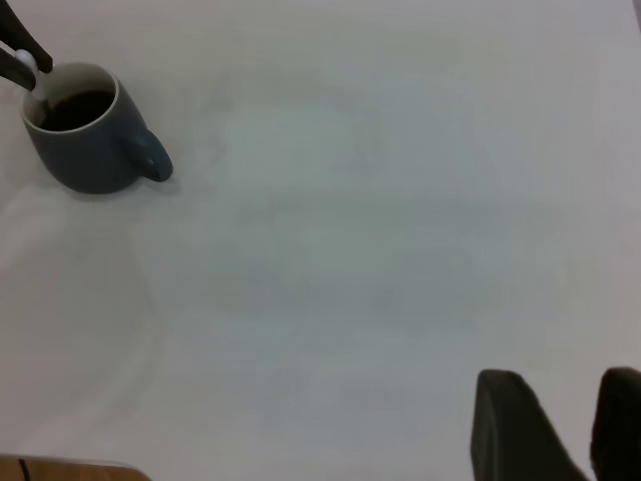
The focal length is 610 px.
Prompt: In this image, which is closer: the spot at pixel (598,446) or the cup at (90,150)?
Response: The closer one is the spot at pixel (598,446).

